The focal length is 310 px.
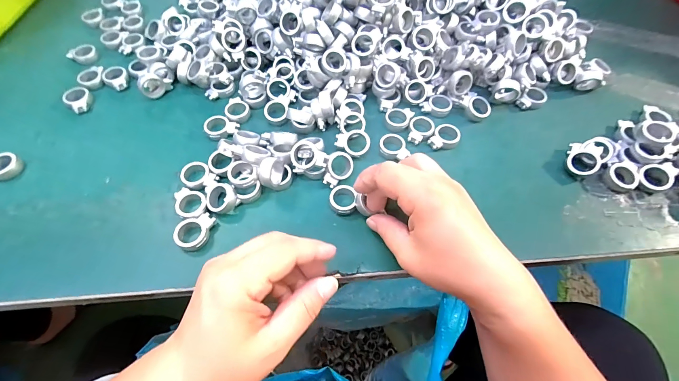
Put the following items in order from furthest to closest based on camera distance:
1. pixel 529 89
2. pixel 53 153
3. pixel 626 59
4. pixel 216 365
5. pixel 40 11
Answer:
1. pixel 40 11
2. pixel 626 59
3. pixel 529 89
4. pixel 53 153
5. pixel 216 365

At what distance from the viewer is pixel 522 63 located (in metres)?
0.341

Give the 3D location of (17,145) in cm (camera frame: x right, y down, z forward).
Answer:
(-32.1, -4.5, 30.6)

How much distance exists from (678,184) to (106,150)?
1.786ft

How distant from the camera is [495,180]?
296 mm

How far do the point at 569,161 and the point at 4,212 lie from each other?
1.687 ft

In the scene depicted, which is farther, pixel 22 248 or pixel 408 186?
pixel 22 248

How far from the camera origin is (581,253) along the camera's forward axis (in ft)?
0.842

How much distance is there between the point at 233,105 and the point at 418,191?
0.233 metres

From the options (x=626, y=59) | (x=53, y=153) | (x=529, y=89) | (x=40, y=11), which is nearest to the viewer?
(x=53, y=153)

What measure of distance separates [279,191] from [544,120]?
0.295 meters

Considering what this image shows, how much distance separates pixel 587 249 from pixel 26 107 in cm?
57.2

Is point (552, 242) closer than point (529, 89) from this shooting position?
Yes

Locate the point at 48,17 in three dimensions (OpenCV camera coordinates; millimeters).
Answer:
(-405, -241, 428)

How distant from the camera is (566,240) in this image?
263 mm

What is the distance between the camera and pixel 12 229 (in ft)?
0.854

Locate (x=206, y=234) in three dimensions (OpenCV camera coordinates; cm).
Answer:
(-11.1, 3.7, 25.6)

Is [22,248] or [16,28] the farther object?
[16,28]

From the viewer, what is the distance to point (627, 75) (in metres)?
0.369

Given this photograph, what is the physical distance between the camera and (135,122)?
0.325 meters

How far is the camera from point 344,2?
0.336 m

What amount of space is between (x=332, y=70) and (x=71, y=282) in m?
0.289

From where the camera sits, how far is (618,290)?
1.574 feet
